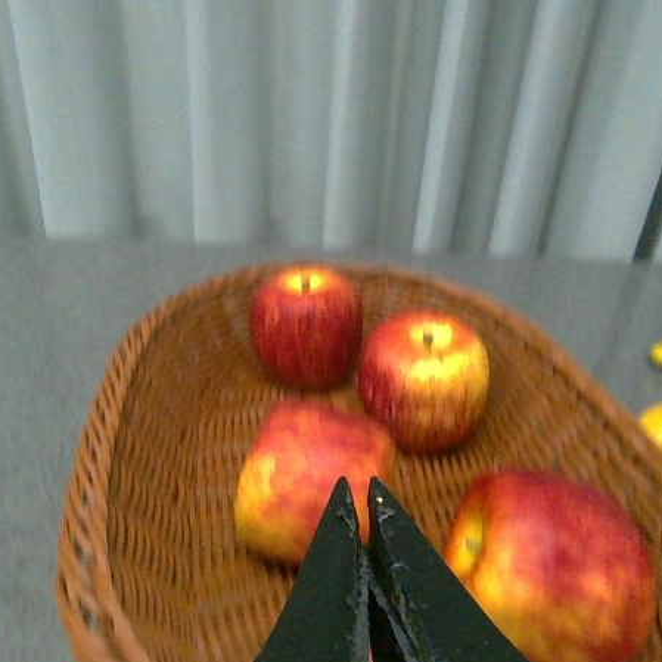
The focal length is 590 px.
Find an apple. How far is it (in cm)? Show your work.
Pixel: (423, 378)
Edges: (409, 452), (436, 313)
Apparent span = √((436 − 409)² + (452 − 313)²) = 142 px
True span ≈ 7.6 cm
Depth = focal length × true span / apparent span = 590 × 7.6 / 142 = 31.6 cm
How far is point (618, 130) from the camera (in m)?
0.586
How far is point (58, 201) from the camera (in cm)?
63.5
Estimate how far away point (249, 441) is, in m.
0.333
